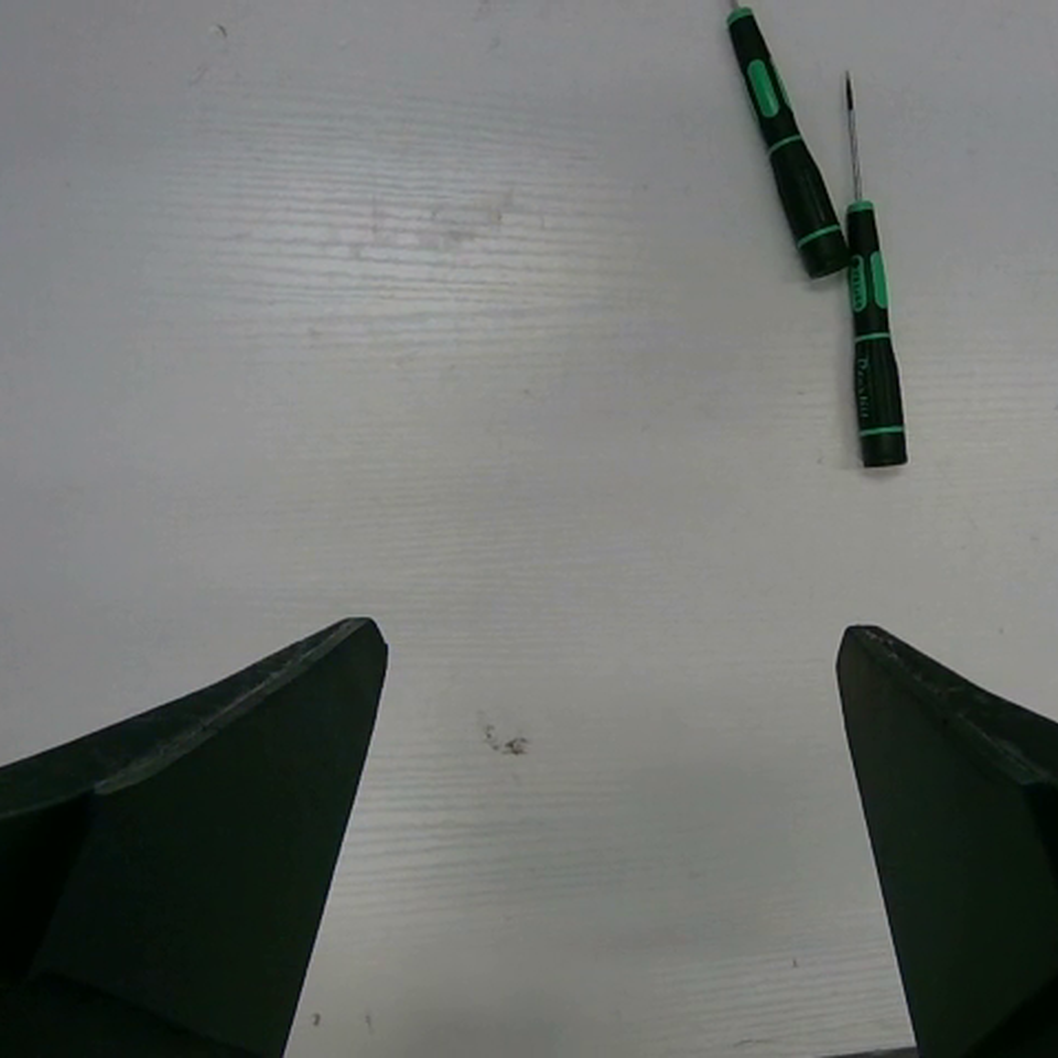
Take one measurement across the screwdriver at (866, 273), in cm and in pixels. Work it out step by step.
Physical span ≈ 14.5 cm
Opposite edges: (849, 75), (884, 466)
Span in the image = √((884 − 849)² + (466 − 75)²) = 393 px
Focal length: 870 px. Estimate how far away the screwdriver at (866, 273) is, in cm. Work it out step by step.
Distance from the camera = focal length × physical span / span in the image = 870 × 14.5 / 393 = 32.1 cm
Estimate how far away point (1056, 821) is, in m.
0.07
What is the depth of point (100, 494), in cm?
29.1
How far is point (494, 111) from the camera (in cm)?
30.0
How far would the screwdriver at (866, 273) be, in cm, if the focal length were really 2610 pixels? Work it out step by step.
Distance from the camera = focal length × physical span / span in the image = 2610 × 14.5 / 393 = 96.3 cm
